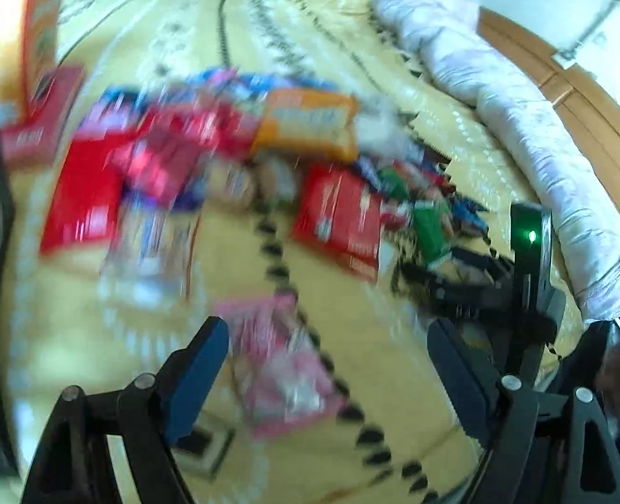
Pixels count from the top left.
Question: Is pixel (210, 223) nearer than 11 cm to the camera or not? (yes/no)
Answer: No.

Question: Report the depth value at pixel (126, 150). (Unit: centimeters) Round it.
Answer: 16 cm or so.

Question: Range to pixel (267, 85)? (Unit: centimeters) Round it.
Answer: Maybe 32 cm.

